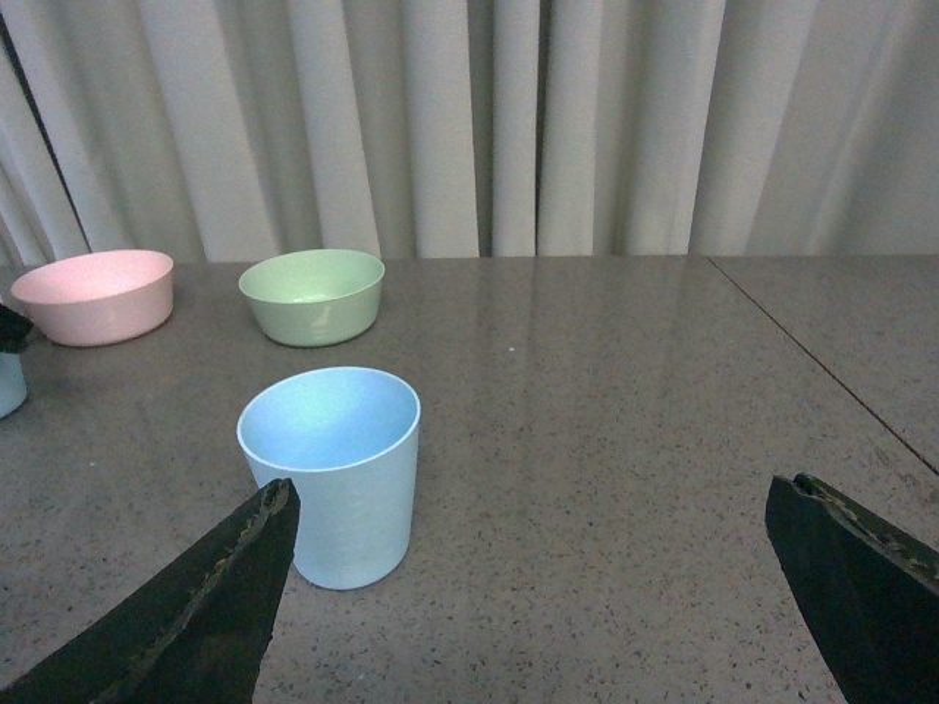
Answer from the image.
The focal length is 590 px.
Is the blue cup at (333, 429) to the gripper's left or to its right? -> Left.
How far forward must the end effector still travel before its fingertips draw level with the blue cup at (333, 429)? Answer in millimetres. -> 157 millimetres.
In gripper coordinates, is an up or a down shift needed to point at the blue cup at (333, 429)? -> Down.
